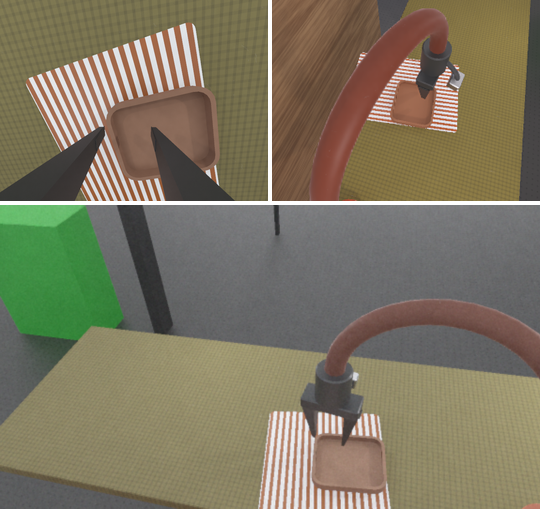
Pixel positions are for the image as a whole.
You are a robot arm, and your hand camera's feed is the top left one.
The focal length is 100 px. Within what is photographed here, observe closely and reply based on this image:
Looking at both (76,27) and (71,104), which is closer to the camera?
(76,27)

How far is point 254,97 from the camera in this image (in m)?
0.15

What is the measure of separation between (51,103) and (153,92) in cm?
16.8

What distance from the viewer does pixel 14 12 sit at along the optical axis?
0.445ft

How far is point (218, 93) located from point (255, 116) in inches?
2.87

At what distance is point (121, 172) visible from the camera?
0.609 feet

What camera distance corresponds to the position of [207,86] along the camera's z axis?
146 mm

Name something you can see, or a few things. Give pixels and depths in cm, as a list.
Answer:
- tray [173, 120]: 15.5 cm

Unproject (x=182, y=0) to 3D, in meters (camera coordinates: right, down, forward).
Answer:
(0.062, -0.128, 0.124)

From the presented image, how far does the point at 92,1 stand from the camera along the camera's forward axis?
129mm

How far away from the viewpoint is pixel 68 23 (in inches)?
5.33

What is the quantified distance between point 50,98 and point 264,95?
1.086 ft

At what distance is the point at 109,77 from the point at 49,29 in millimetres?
107

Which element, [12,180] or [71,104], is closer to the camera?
[71,104]

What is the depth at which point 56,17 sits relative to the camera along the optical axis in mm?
135

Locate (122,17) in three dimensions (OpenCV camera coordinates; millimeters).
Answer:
(-16, -112, 131)

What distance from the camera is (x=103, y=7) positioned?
129 mm
